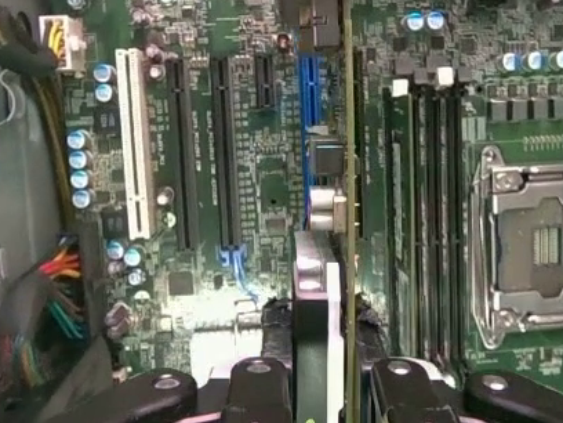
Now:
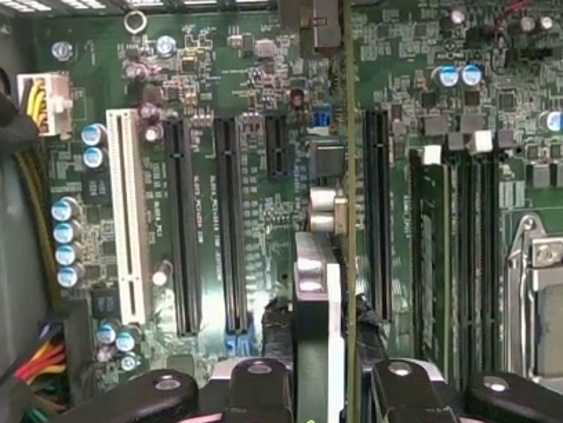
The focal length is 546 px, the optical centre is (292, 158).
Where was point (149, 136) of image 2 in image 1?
[153, 73]
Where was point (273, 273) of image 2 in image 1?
[263, 198]
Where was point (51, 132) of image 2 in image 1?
[68, 66]
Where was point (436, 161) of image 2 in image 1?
[404, 93]
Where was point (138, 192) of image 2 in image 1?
[143, 124]
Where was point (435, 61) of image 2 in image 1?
[404, 10]
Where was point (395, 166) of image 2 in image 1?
[370, 102]
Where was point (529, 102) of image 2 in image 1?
[488, 47]
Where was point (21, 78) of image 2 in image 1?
[42, 19]
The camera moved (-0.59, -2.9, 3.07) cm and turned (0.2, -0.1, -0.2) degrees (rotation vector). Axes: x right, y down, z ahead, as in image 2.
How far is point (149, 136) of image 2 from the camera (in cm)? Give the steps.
In image 1: (153, 73)
Lens distortion: small
Corrected for the turn = (153, 73) rotated by (-0.2, 0.1, 0.2) degrees = (154, 75)
Parallax in y = 75 − 136 = -61 px
Pixels from centre = 75 − 158 = -83 px
Depth = (focal length × move down − pixels from centre × move ahead) / parallax = (546 × (-2.9) − (-83) × 3.07) / (-61) = (-1583.4 − (-254.81)) / (-61) = -1328.59 / (-61) = 21.8 cm
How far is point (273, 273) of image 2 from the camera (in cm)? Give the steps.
In image 1: (263, 198)
Lens distortion: small
Corrected for the turn = (263, 198) rotated by (-0.2, 0.1, 0.2) degrees = (264, 200)
Parallax in y = 200 − 273 = -73 px
Pixels from centre = 200 − 158 = 42 px
Depth = (focal length × move down − pixels from centre × move ahead) / parallax = (546 × (-2.9) − 42 × 3.07) / (-73) = (-1583.4 − 128.94) / (-73) = -1712.34 / (-73) = 23.5 cm
